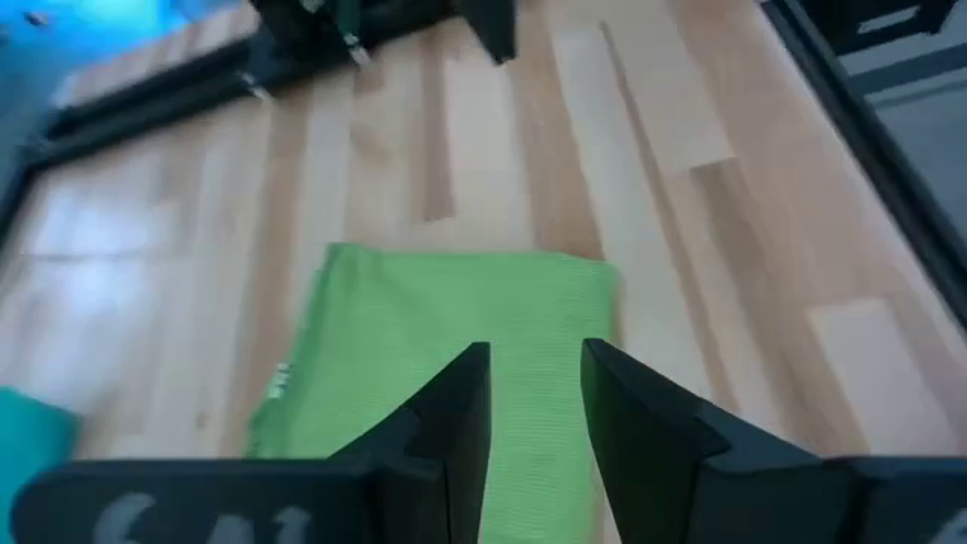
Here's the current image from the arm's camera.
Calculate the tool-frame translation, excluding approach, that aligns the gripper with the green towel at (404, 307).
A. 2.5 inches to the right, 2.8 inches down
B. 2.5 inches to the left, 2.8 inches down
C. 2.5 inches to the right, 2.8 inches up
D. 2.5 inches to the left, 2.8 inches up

B

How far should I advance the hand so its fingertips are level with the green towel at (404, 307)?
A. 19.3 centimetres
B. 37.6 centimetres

A

